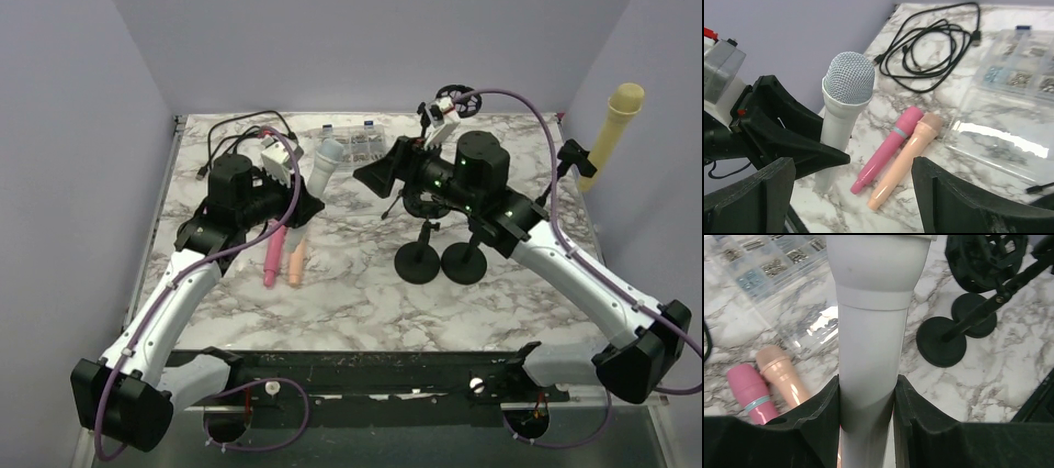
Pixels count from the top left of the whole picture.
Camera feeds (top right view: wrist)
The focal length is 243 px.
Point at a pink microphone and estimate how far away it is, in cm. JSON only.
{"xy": [890, 147], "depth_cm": 52.5}
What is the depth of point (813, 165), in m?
0.284
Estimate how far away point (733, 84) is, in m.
0.236
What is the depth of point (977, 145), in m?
0.457
